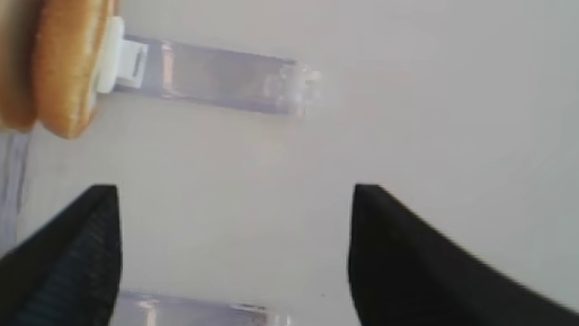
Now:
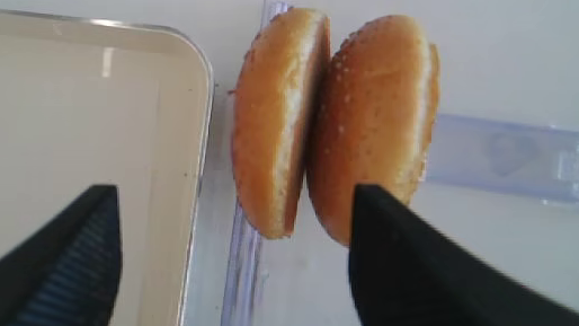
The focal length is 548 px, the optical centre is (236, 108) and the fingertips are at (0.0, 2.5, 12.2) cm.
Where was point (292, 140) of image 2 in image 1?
out of view
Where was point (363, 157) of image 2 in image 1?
[49, 57]
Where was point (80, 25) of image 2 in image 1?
out of view
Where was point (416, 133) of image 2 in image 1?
[88, 37]
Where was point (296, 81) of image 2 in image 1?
out of view
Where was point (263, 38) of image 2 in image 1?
out of view
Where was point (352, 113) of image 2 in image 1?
[45, 23]
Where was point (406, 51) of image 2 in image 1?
out of view
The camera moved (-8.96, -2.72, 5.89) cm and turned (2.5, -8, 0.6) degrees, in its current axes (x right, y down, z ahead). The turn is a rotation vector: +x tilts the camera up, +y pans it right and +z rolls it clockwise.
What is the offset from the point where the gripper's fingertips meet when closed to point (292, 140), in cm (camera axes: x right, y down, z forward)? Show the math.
In image 1: out of view, so can't triangulate
Depth: about 18.5 cm
Right of the camera = (x - centre x) * depth / focal length = (292 - 236) * 18.5 / 548 = 1.9 cm
Down from the camera = (y - centre y) * depth / focal length = (140 - 108) * 18.5 / 548 = 1.1 cm
From the fingertips = (right, down, depth) - fingertips = (1.9, 1.1, 18.5) - (0.0, 2.5, 12.2) = (1.9, -1.4, 6.3) cm
Between the fingers? no
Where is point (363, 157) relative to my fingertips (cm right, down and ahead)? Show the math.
In image 1: (49, 57)
Lens distortion: small
Corrected for the turn = (49, 57) rotated by (-2.5, 8, -0.6) degrees = (131, 84)
Parallax in x = 131 - 363 = -232 px
Pixels from centre = 131 - 236 = -105 px
Depth = (focal length * move right - pixels from centre * move ahead) / parallax = (548 * (-8.96) - (-105) * 5.89) / (-232) = (-4910.08 - (-618.45)) / (-232) = -4291.63 / (-232) = 18.5 cm
Right of the camera = (x - centre x) * depth / focal length = (363 - 236) * 18.5 / 548 = 4.3 cm
Down from the camera = (y - centre y) * depth / focal length = (157 - 108) * 18.5 / 548 = 1.7 cm
From the fingertips = (right, down, depth) - fingertips = (4.3, 1.7, 18.5) - (0.0, 2.5, 12.2) = (4.3, -0.8, 6.3) cm
Between the fingers? no
